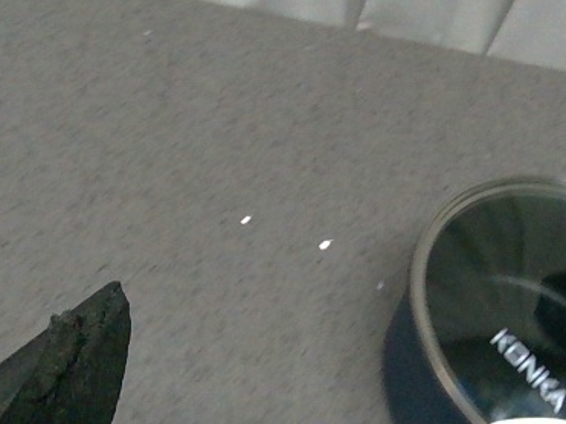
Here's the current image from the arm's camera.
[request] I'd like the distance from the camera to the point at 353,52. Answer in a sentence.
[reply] The point at 353,52 has a depth from the camera of 21.0 in.
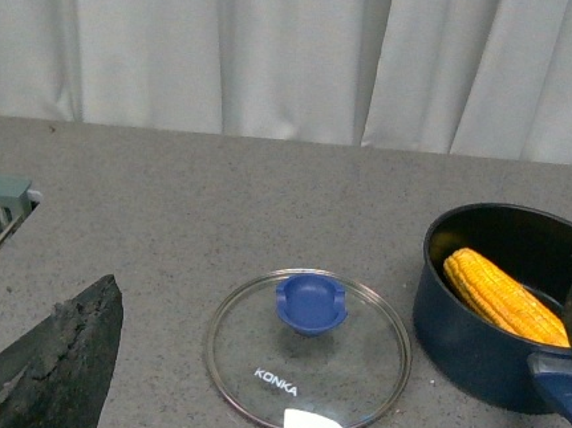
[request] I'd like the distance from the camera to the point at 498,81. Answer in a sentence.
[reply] The point at 498,81 has a depth from the camera of 26.1 in.
